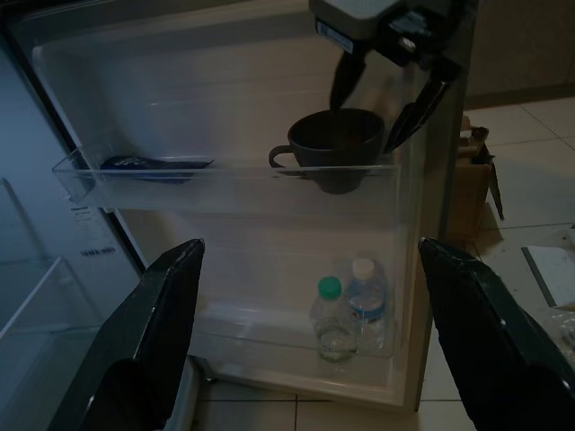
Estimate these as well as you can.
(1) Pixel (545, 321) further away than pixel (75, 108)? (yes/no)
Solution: yes
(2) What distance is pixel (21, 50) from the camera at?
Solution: 370 mm
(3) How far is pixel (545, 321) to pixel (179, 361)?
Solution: 922 mm
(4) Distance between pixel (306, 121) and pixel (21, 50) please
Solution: 298 mm
